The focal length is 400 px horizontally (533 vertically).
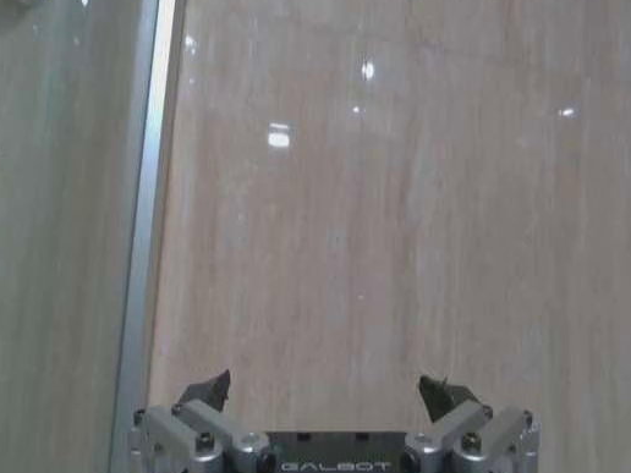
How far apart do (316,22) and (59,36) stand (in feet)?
1.16

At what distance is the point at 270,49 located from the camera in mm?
591

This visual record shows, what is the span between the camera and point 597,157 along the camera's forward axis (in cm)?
62.9

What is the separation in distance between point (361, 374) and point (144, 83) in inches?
15.48

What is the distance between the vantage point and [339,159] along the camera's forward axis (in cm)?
57.1

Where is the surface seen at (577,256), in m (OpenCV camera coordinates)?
(0.387, 0.022, 0.588)

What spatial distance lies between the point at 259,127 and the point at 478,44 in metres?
0.37

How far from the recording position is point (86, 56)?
1.692 feet

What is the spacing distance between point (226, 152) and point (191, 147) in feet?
0.15

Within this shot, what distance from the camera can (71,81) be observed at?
0.50 metres

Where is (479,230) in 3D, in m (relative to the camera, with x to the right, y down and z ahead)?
(0.237, -0.006, 0.579)

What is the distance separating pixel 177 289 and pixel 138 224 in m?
0.08

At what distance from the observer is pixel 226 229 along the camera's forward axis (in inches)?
20.56

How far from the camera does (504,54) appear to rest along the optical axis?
0.65 meters

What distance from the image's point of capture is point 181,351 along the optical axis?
0.48 meters

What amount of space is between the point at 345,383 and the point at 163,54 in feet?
1.29

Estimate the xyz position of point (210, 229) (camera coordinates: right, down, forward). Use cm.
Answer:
(-13.9, -0.6, 51.9)

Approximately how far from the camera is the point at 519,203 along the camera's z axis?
1.956 ft
